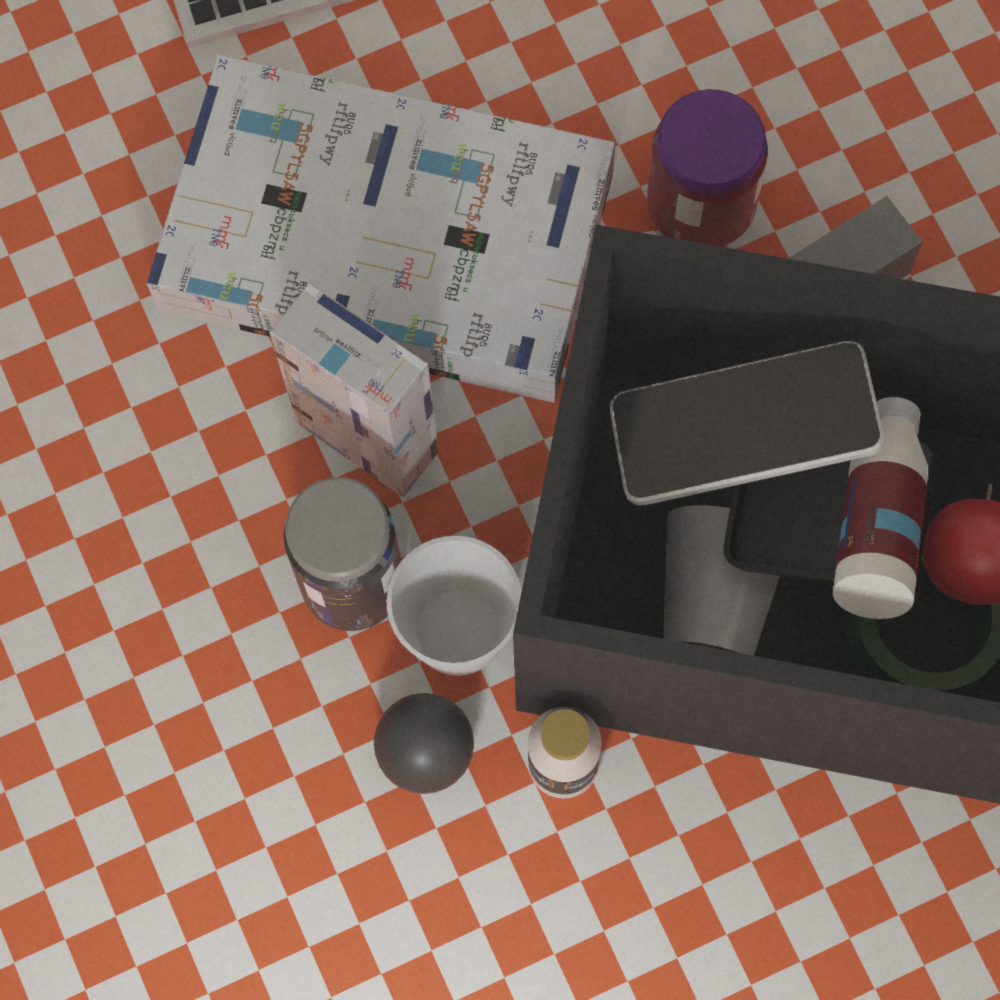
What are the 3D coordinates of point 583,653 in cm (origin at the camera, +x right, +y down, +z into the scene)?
(4.9, 9.0, 141.7)

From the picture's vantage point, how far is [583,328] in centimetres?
145.6

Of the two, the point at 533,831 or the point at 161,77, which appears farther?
the point at 161,77

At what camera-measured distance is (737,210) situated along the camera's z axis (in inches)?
64.83

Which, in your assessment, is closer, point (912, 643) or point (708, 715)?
point (708, 715)

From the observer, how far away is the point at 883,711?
1406mm

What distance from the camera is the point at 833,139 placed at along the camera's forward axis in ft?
5.673

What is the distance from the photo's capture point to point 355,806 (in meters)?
1.597

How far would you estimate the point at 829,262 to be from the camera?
1641 mm

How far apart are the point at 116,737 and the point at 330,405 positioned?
26.7cm

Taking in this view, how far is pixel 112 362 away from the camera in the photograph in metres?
1.689

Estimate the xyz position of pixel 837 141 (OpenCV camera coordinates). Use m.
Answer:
(0.240, -0.255, 1.729)

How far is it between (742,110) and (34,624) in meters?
0.587

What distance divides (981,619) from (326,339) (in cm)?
47.5

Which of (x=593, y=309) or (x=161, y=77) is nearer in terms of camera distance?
(x=593, y=309)

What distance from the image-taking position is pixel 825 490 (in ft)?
5.042

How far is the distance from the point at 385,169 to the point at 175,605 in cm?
33.1

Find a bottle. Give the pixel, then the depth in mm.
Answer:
[564, 752], 1501 mm

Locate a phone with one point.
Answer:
(746,423)
